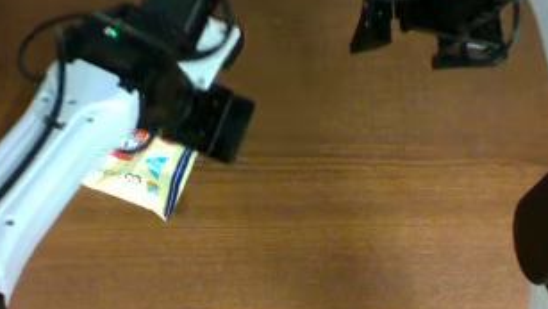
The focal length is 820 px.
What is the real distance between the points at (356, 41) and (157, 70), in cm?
29.0
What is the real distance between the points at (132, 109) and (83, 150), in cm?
5.5
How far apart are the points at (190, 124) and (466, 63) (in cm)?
28.4
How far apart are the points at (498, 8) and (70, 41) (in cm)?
37.4
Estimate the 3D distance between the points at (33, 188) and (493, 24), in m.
0.479
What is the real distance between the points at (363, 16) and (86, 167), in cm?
36.2
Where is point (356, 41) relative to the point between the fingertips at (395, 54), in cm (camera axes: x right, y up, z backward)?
-4.5, 1.0, 2.8
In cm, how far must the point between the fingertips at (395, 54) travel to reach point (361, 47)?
6.3
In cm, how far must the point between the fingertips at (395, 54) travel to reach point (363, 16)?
6.9
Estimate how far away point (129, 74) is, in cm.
55.8
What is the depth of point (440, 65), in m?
0.838
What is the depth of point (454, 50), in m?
0.757
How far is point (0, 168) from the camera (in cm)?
49.6
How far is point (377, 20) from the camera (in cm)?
74.5
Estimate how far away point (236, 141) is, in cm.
75.1
